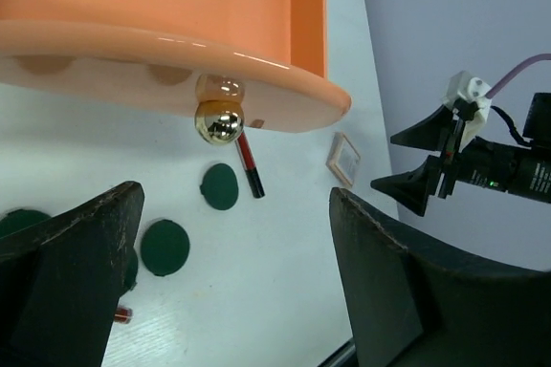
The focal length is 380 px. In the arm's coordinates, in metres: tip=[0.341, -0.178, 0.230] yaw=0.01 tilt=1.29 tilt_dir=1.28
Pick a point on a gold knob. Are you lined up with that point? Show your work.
Gold knob: pixel (220, 119)
Where the gripper would land if it went straight down: (43, 222)
Gap right in the image ~ -0.001 m
Gap up in the image ~ 0.033 m
Image right, in the arm's axes = (cos(yaw), sin(yaw)) = (cos(0.01), sin(0.01)) = (1.000, 0.010)
Image up, in the arm's axes = (-sin(yaw), cos(yaw)) = (-0.010, 1.000)
Move = gap right * image right + gap up * image up = -0.001 * (1.000, 0.010) + 0.033 * (-0.010, 1.000) = (-0.001, 0.033) m
Goal = tip + move = (0.341, -0.178) + (-0.001, 0.033) = (0.340, -0.145) m
Distance to move = sqrt((-0.001)**2 + 0.033**2) = 0.033 m
Lined up (within 0.02 m)? 0.033 >= 0.02, so no
